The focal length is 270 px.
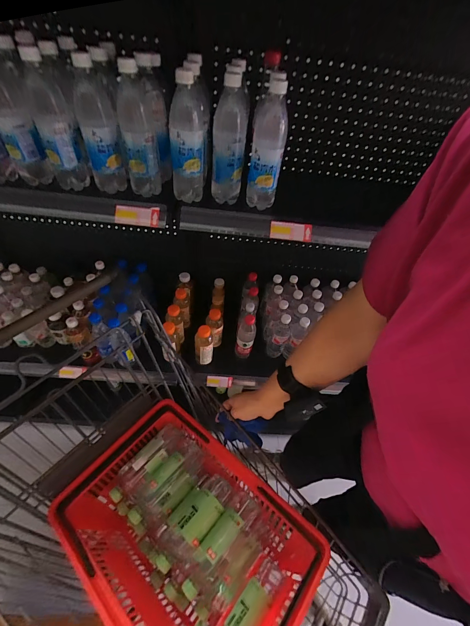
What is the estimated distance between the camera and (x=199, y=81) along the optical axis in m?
0.561

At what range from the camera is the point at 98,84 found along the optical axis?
0.509 metres

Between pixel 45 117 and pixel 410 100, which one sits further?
pixel 410 100

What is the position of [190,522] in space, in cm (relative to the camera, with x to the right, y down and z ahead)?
(-9.2, 43.3, 56.5)

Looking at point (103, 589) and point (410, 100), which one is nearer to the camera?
point (103, 589)

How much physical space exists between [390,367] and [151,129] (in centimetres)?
60.6

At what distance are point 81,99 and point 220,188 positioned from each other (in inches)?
12.07

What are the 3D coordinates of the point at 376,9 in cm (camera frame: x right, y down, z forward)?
(27.3, -58.6, 52.8)

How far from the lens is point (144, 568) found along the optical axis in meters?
0.623

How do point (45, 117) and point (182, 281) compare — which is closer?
point (45, 117)

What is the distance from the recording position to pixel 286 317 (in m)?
0.900

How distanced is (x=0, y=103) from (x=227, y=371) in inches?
38.95

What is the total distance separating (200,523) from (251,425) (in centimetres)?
23.4

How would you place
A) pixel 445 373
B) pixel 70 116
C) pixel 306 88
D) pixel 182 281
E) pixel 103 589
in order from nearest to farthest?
pixel 445 373 → pixel 103 589 → pixel 70 116 → pixel 306 88 → pixel 182 281

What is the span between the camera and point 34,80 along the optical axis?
489 millimetres

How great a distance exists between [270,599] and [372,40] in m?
1.125

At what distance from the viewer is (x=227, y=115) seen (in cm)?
51.6

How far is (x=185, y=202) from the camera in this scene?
2.057 feet

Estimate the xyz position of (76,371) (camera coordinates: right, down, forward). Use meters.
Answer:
(-0.551, 0.201, 0.948)

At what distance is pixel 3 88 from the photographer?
0.509 meters

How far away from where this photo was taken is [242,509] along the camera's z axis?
0.583 meters

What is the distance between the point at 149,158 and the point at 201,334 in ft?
1.707

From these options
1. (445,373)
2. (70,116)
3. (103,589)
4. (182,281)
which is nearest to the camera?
(445,373)
